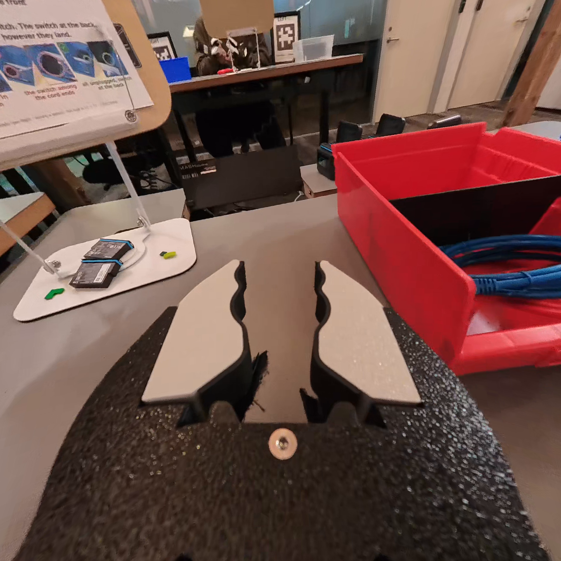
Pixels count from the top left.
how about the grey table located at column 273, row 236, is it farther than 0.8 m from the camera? nope
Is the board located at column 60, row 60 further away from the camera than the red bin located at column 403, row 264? yep
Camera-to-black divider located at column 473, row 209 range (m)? around 0.246 m
